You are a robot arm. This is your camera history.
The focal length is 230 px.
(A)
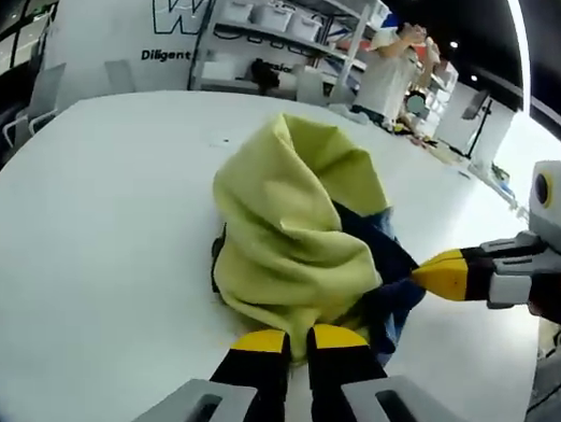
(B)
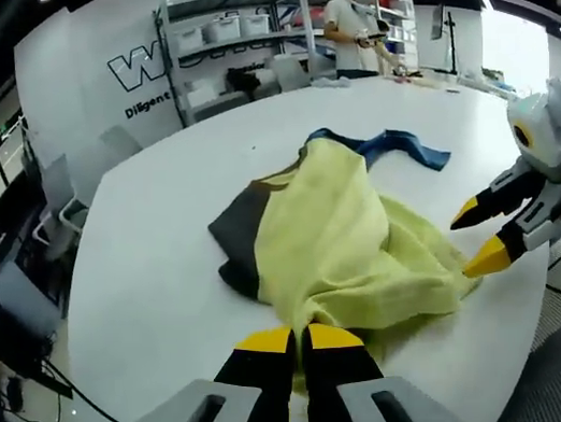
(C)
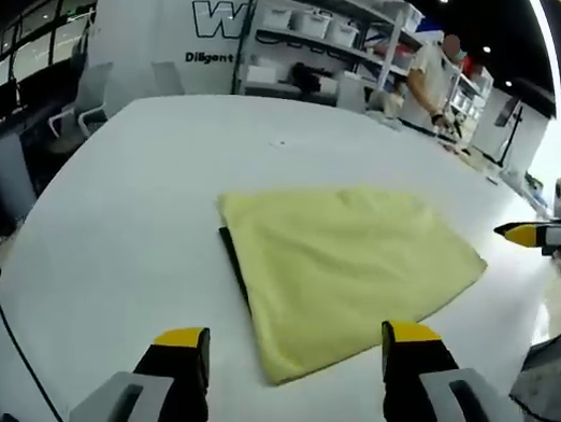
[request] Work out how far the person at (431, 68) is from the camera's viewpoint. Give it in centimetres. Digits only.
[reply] 108.5
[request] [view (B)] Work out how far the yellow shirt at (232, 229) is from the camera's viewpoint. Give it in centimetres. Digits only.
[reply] 29.2
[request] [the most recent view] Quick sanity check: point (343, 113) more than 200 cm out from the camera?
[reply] No.
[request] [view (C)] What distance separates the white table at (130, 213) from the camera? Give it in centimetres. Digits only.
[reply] 23.6
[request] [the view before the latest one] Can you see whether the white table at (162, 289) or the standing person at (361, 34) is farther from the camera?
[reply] standing person
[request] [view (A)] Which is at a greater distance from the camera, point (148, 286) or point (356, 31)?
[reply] point (356, 31)
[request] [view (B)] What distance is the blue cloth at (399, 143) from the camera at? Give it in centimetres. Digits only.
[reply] 39.7
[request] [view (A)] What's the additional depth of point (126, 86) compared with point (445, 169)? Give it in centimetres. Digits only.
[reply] 37.6
